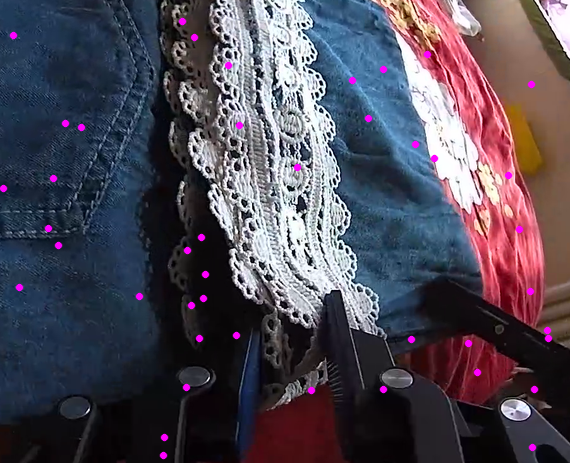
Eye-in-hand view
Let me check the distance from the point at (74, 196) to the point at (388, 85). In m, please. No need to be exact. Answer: The actual distance between the point at (74, 196) and the point at (388, 85) is close to 0.19 m.
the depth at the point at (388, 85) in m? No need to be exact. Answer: Along the camera's viewing axis, the point at (388, 85) is 0.21 m out.
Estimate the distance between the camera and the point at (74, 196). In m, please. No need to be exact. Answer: Judging by eye, the point at (74, 196) is 0.09 m from the camera.
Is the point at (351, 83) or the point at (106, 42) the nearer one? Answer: Between the point at (106, 42) and the point at (351, 83), the nearer to the camera turns out to be the point at (106, 42).
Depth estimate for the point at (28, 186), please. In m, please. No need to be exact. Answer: Measured from the camera, the point at (28, 186) is 0.08 m away.
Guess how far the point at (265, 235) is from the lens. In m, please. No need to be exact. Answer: From where the picture was taken, the point at (265, 235) is about 0.12 m away.
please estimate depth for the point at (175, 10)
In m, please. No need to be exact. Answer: The depth at the point at (175, 10) is 0.12 m.
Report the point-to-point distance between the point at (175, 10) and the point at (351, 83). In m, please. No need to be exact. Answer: The straight-line distance between the point at (175, 10) and the point at (351, 83) is 0.09 m.
